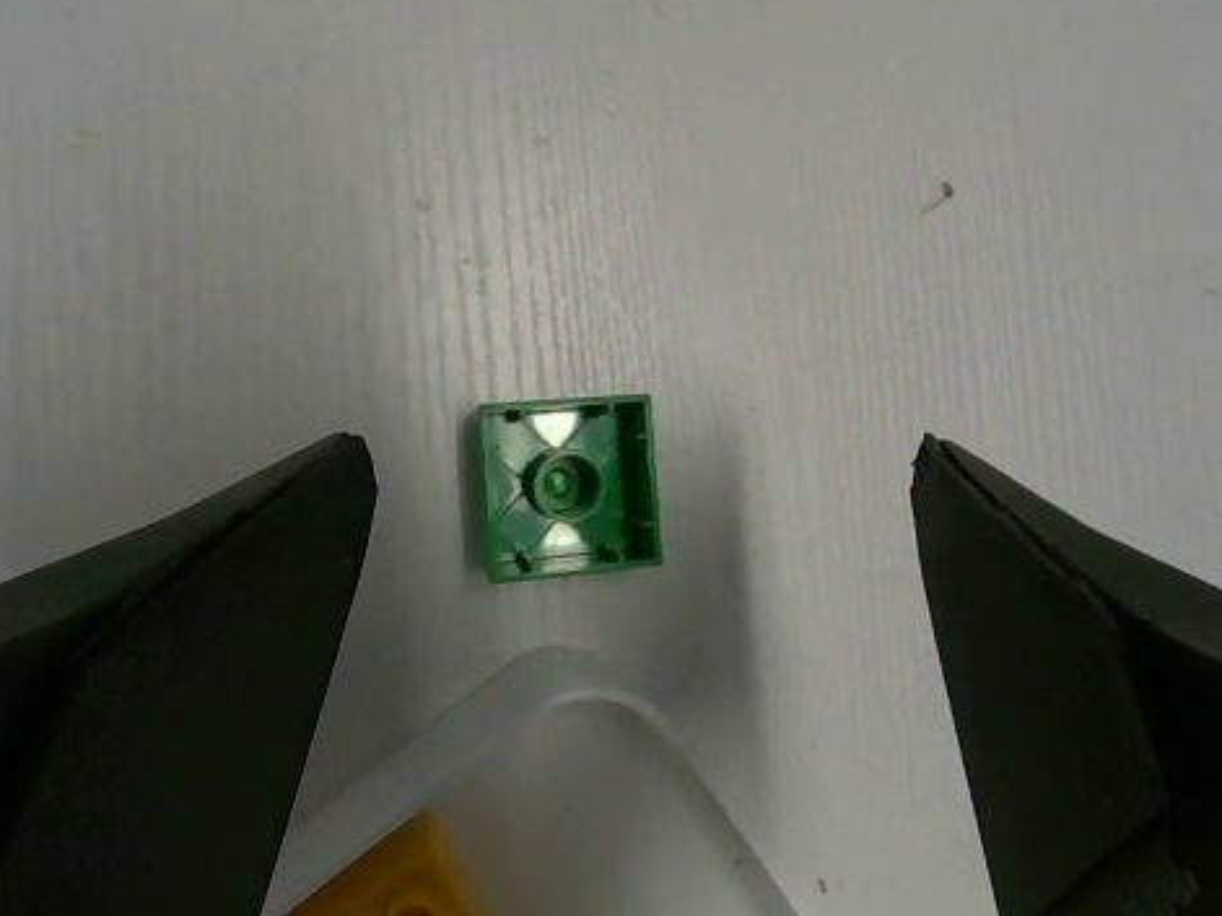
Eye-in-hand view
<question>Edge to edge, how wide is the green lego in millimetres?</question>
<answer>To grasp the green lego, the gripper must open about 34 mm.</answer>
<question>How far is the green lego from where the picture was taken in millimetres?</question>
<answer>From where the picture was taken, the green lego is about 197 mm away.</answer>
